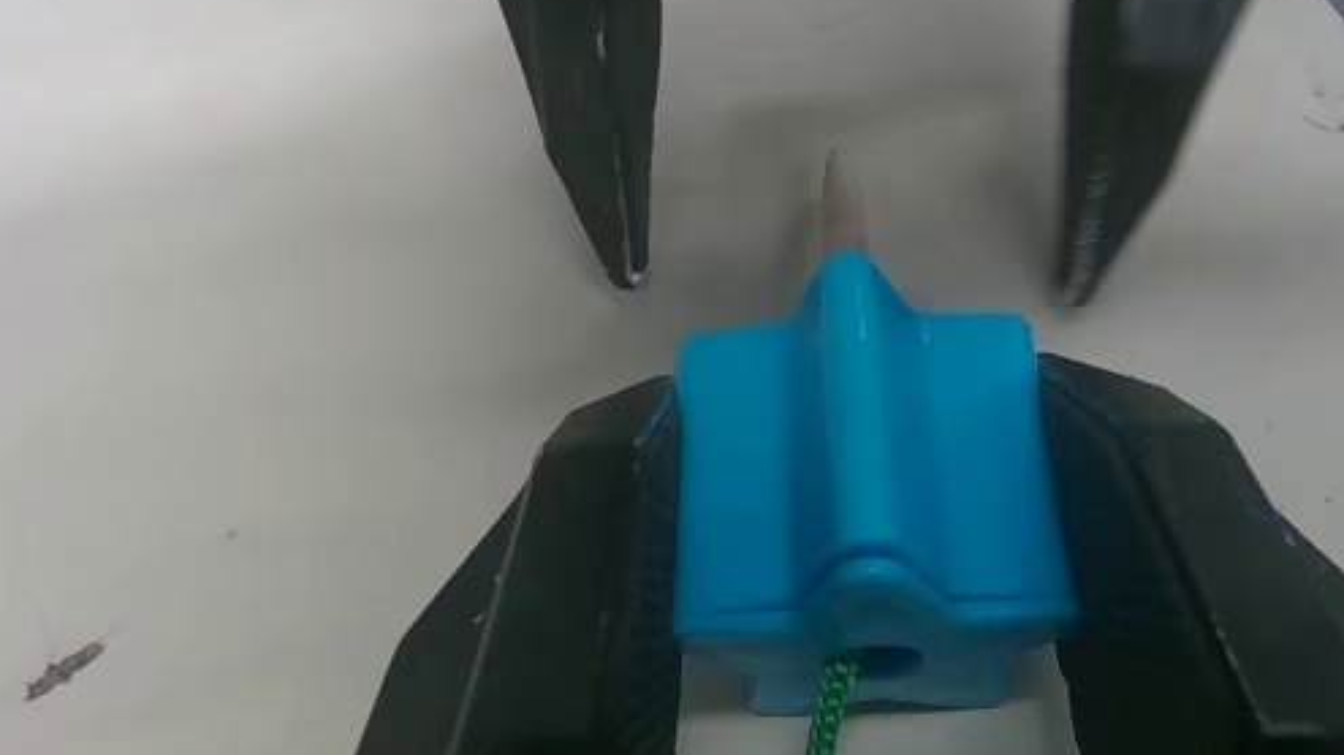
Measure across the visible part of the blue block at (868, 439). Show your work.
True size ~ 3.8 cm
Endpoints: (860, 249), (880, 703)
Size in the image = sqrt((880 - 860)**2 + (703 - 249)**2) = 454 px
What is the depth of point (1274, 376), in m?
0.110
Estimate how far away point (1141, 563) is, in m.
0.068
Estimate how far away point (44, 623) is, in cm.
10.7
